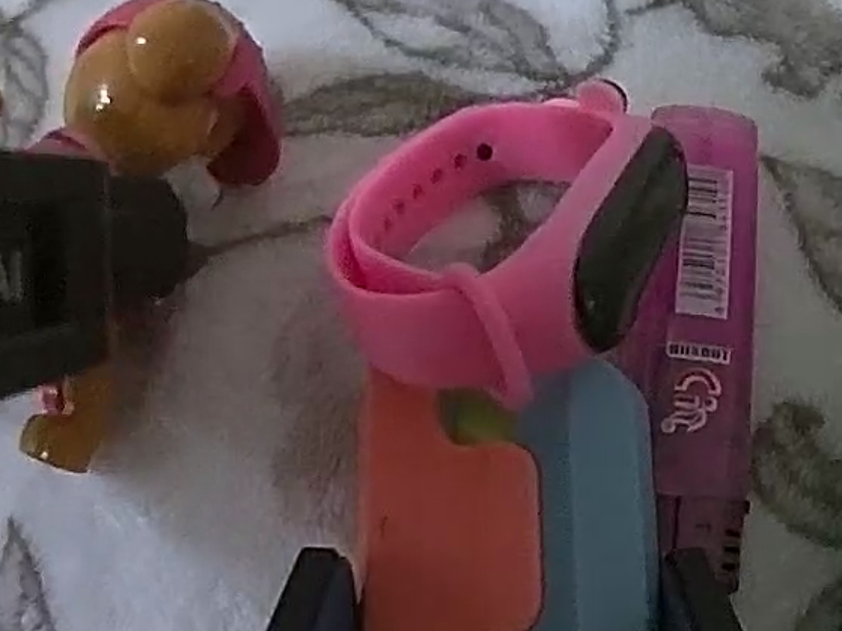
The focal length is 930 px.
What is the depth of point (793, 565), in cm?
13.4
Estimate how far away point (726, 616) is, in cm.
10.1
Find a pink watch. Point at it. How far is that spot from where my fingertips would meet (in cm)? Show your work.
Where the fingertips would meet: pixel (496, 586), depth ≈ 12.9 cm
Pink watch: pixel (458, 326), depth ≈ 10.8 cm
Forward = object depth − fingertip depth = 10.8 − 12.9 = -2.1 cm
Right of the fingertips ≈ -0.5 cm
Down from the fingertips ≈ -3.7 cm
Total distance = √(forward² + right² + down²) = √((-2.1)² + (-0.5)² + (-3.7)²) = 4.3 cm
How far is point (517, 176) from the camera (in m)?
0.162
